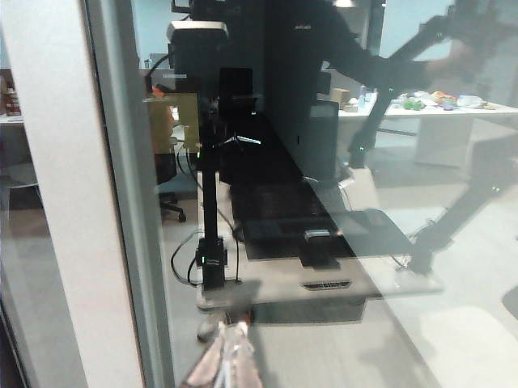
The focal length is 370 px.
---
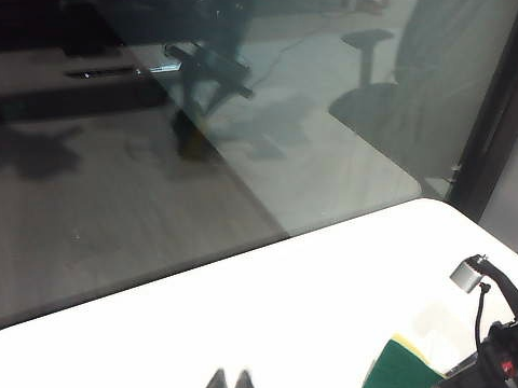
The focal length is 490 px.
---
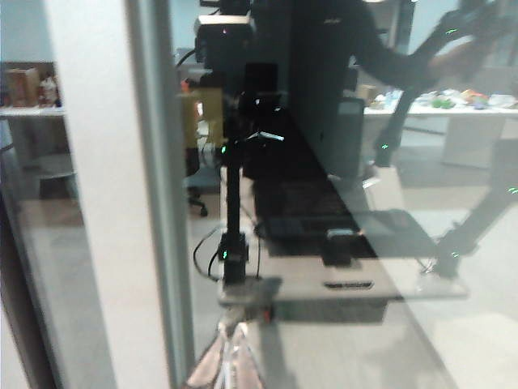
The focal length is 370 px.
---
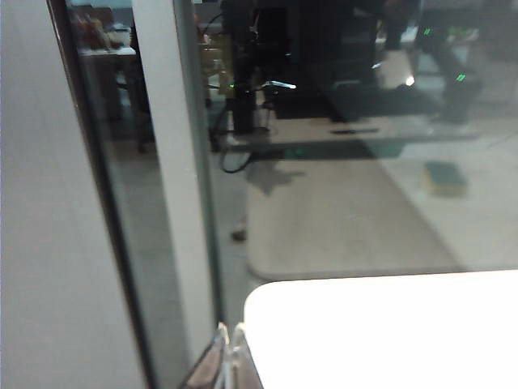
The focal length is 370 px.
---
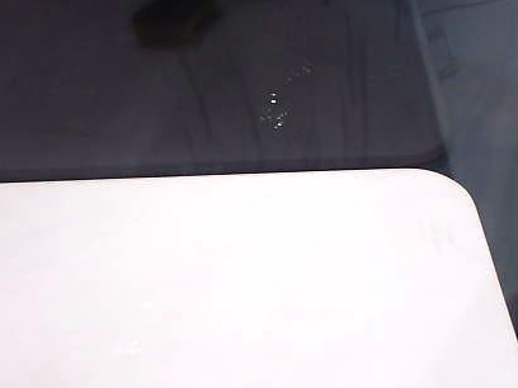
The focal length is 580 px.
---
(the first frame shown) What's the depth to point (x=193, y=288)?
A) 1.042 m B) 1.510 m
A

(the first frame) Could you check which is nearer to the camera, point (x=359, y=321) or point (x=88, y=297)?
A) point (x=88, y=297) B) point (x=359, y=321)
A

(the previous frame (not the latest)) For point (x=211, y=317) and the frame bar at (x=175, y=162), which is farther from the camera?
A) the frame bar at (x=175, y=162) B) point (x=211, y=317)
B

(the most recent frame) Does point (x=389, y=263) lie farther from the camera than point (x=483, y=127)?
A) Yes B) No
B

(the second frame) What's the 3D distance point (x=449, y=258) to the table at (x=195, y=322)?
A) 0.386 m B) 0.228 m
A

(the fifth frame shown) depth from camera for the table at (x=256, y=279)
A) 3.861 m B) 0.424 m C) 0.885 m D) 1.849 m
B

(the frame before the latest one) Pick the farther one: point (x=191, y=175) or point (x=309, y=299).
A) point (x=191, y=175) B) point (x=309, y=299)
B

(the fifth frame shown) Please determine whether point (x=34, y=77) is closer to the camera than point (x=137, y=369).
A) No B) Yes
A

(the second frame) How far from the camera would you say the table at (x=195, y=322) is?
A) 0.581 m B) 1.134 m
A

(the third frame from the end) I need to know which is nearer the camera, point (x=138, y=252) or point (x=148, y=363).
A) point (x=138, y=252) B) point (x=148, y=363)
A

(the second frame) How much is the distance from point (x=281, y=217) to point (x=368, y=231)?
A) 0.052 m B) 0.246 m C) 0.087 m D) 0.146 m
D

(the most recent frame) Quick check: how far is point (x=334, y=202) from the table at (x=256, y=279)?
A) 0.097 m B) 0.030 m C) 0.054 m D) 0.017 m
A

